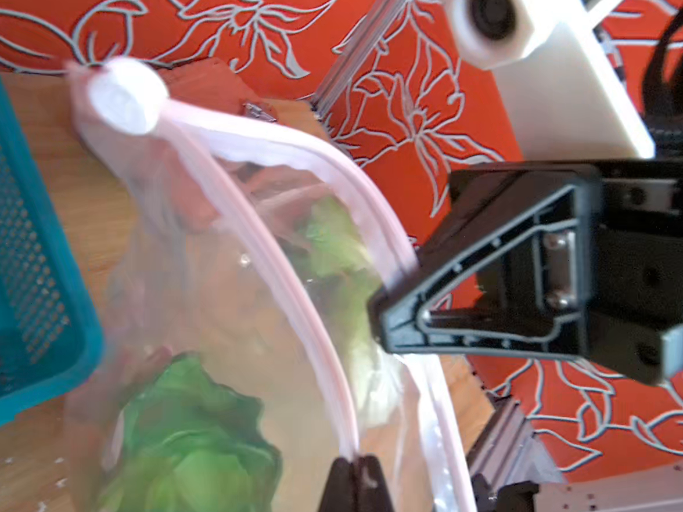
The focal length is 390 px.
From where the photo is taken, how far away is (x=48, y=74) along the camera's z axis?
0.531 meters

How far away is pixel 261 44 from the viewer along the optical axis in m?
0.688

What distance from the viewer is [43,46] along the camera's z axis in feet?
1.641

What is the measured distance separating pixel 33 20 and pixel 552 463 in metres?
1.037

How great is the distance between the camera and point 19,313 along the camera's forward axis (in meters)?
0.352

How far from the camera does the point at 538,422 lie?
74.8cm

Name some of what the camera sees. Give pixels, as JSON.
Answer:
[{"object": "white slider", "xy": [125, 98]}]

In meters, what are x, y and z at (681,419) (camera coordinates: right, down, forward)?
(0.538, 0.243, 0.598)

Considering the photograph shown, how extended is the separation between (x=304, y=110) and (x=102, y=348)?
25.65 inches

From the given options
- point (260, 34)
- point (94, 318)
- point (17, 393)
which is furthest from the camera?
point (260, 34)

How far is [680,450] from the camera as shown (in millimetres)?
607

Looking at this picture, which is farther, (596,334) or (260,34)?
(260,34)

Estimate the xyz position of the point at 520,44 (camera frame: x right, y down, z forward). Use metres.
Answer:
(0.054, -0.060, 0.116)

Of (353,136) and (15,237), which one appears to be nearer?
(15,237)

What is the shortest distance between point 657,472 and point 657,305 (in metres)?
0.367

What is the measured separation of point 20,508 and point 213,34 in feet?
1.956

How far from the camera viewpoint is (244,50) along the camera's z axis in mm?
678

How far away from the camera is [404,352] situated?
0.128 meters
